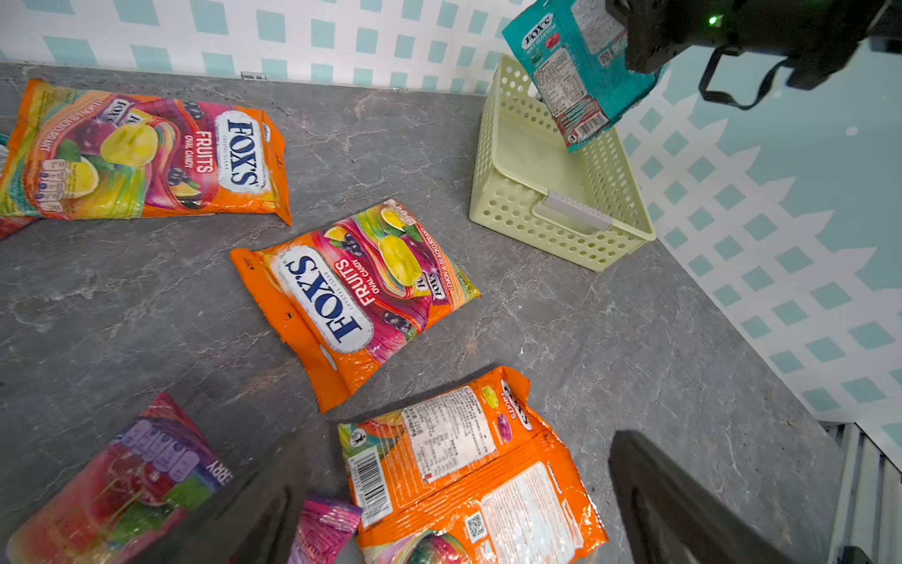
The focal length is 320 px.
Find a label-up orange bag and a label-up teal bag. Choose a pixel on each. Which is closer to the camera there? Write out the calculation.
Label-up orange bag: pixel (468, 488), depth ~ 20.9 cm
Label-up teal bag: pixel (565, 38), depth ~ 35.7 cm
Comparison: 20.9 < 35.7
Closer to the camera: label-up orange bag
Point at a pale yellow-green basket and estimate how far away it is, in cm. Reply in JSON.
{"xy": [562, 200], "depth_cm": 32.1}
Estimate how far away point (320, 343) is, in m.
0.231
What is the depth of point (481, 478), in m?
0.216
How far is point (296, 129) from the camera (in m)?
0.357
